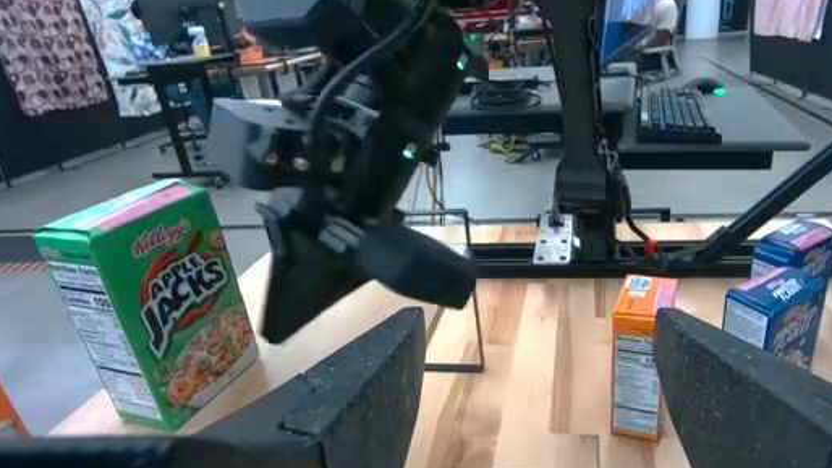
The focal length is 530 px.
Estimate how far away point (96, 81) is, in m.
4.792
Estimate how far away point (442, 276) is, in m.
0.258
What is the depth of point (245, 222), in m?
3.355
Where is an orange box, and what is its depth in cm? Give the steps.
Pixel: (648, 292)
Opposite edges: (629, 434), (646, 278)
Span in the image = sqrt((646 - 629)^2 + (434 - 278)^2) = 157 px
True span: about 13.4 cm
Depth = focal length * true span / span in the image = 530 * 13.4 / 157 = 45.2 cm
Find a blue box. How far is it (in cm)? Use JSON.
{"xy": [774, 305], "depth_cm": 40.1}
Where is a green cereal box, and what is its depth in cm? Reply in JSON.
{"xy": [135, 255], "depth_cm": 29.3}
